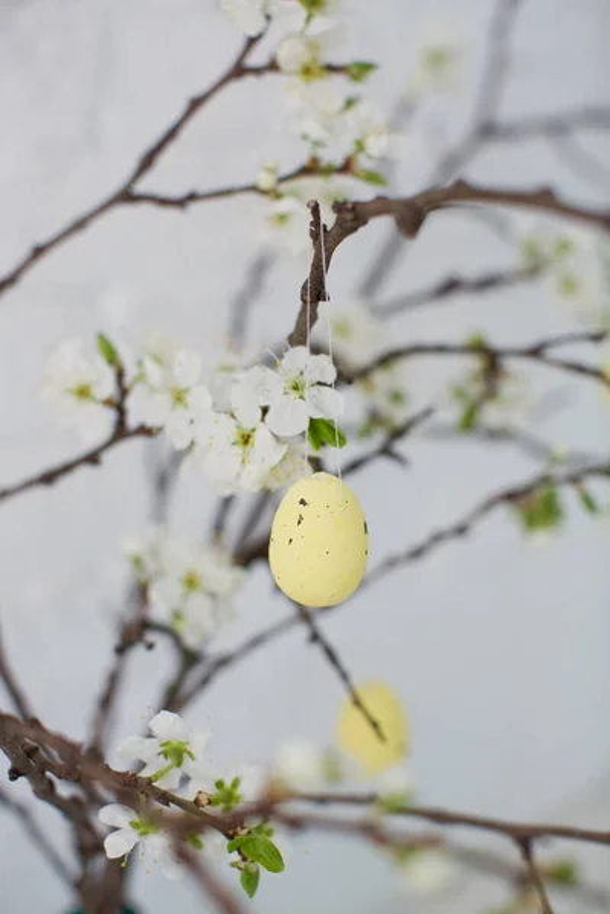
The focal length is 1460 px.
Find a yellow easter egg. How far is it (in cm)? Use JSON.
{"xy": [319, 541], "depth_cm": 36.8}
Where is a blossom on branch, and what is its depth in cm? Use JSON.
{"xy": [171, 396], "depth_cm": 42.8}
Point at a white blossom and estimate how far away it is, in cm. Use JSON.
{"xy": [194, 588], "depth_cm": 51.2}
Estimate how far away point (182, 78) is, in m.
0.738
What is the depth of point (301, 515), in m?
0.371
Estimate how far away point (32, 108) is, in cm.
70.0
